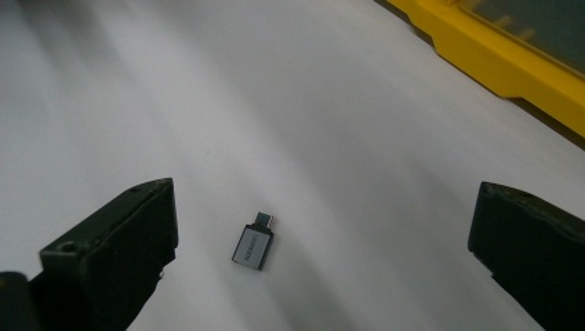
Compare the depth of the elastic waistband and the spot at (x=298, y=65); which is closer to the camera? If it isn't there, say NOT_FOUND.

NOT_FOUND

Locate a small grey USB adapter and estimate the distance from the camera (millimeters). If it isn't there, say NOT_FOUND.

(x=254, y=244), 142 mm

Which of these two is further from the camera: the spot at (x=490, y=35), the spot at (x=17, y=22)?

spot at (x=17, y=22)

